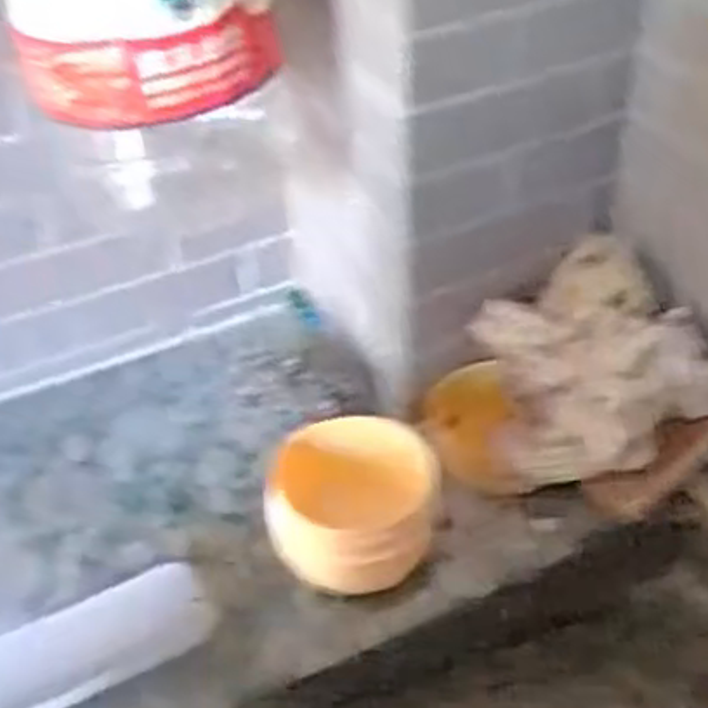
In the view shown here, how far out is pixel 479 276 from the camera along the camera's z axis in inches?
31.28

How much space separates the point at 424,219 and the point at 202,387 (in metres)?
0.250

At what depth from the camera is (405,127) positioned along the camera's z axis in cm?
69.7

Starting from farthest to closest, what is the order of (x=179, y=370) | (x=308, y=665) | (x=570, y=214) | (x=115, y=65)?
(x=179, y=370) → (x=570, y=214) → (x=308, y=665) → (x=115, y=65)

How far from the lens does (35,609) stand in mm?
725

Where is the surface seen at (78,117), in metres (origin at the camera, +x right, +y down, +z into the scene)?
(-0.155, -0.134, 0.656)

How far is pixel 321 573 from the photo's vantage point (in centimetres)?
72.2

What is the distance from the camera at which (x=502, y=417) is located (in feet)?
2.696

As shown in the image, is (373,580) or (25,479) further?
(25,479)

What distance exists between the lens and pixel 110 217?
2.613 ft

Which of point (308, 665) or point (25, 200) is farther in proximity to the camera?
point (25, 200)

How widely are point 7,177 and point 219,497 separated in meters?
0.266

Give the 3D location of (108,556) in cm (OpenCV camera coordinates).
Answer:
(-15.9, 13.1, 75.6)

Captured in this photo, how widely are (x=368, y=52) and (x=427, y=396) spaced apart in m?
0.266

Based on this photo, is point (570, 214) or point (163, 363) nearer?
point (570, 214)

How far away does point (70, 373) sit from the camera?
0.894 meters

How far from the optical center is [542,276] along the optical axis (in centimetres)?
81.2

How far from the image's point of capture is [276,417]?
829 millimetres

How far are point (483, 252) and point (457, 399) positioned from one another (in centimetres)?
11.8

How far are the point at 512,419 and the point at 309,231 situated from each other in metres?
0.221

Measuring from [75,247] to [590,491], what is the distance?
1.323ft

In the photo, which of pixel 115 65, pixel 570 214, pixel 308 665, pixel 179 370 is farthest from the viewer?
pixel 179 370

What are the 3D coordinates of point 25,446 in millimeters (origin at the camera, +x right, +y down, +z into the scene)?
(-240, 68, 855)
